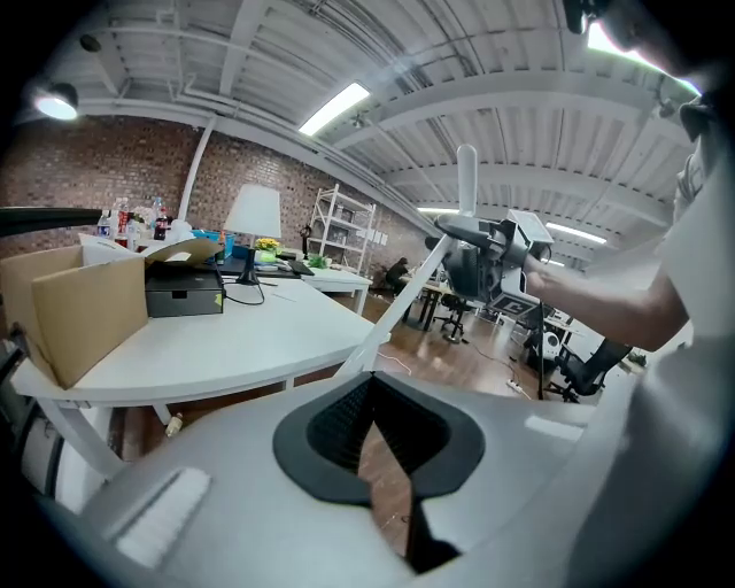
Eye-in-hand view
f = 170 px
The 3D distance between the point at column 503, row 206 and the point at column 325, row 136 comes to 425cm.
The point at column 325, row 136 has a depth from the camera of 252cm.
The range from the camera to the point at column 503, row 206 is 337cm.
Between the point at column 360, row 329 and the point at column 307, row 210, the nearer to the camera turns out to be the point at column 360, row 329.
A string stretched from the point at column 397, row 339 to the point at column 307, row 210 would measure 280cm.
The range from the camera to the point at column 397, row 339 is 224cm.
